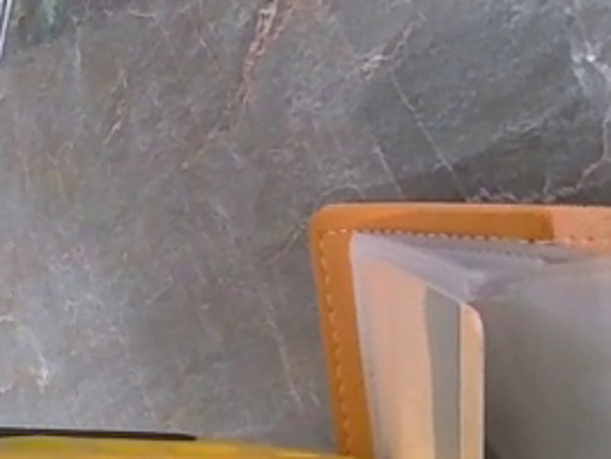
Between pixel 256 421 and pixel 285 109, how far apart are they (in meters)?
0.059

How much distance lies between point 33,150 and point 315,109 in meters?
0.111

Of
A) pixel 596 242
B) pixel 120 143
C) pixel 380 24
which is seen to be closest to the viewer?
pixel 596 242

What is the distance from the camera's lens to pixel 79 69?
202mm

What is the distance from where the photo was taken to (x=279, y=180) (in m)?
0.151

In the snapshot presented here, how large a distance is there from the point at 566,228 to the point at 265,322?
0.070m

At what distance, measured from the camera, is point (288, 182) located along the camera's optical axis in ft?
0.490

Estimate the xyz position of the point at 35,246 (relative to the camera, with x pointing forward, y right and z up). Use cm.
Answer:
(24.0, -6.7, -0.5)

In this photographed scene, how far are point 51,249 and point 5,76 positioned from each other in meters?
0.043

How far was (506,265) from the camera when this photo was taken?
0.317ft

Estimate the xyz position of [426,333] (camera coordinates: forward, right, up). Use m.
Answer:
(0.104, 0.014, -0.012)

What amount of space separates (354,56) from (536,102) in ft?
0.110

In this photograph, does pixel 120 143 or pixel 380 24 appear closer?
pixel 380 24

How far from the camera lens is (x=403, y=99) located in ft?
0.411

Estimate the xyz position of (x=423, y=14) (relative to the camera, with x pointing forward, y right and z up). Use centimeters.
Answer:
(12.0, 1.6, 2.8)

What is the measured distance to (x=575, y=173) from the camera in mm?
104

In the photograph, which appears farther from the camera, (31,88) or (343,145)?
(31,88)

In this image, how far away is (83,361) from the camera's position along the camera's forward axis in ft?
0.748

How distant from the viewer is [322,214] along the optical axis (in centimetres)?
14.3

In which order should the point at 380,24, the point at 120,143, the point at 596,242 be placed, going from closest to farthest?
the point at 596,242
the point at 380,24
the point at 120,143

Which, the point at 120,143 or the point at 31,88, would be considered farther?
the point at 31,88

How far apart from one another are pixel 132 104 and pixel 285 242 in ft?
0.173

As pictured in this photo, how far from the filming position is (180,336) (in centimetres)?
18.7
